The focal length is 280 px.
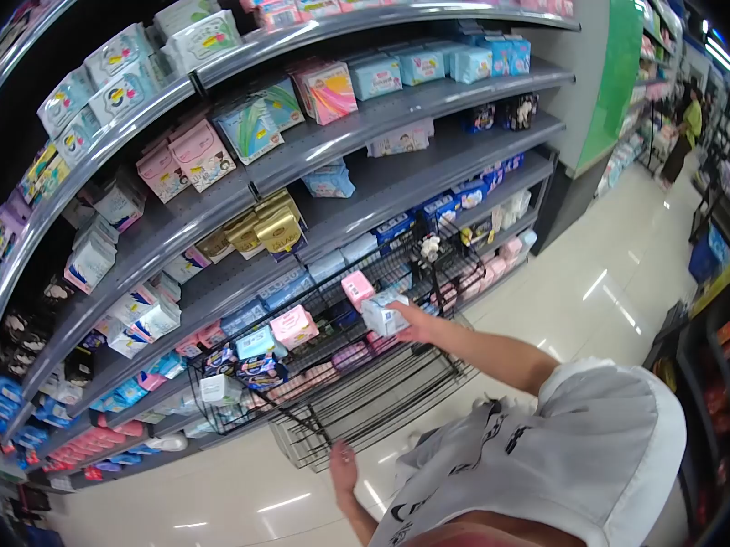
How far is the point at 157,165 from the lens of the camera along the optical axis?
1.469ft

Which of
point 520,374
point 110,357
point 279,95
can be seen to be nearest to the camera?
point 520,374

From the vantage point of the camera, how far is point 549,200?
4.311 feet

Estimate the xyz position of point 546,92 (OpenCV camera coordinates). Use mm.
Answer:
(745, -738, 791)

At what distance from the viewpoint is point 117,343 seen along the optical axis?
53.0cm

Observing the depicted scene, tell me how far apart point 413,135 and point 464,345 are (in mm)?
628

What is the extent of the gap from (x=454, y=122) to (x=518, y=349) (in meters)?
0.783

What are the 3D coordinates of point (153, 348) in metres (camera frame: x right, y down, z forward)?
(-0.618, 0.220, 0.629)

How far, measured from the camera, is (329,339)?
1.136m

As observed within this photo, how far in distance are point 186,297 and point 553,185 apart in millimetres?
1791

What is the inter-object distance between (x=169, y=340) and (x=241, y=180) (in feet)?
1.736

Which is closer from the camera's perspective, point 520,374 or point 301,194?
point 520,374

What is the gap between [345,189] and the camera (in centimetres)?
72.8

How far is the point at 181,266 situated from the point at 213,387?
1.145 ft

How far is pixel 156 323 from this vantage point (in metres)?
0.563

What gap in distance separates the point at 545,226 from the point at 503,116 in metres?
0.970

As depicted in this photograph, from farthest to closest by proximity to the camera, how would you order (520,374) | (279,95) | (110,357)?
(110,357) → (279,95) → (520,374)

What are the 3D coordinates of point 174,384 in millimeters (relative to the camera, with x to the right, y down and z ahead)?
(-736, 434, 846)

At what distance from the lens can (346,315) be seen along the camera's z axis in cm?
106.4

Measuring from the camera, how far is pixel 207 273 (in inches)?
27.80

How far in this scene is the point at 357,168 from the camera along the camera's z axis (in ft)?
2.767

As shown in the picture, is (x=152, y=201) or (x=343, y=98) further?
(x=152, y=201)

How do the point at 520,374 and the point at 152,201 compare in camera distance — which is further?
the point at 152,201
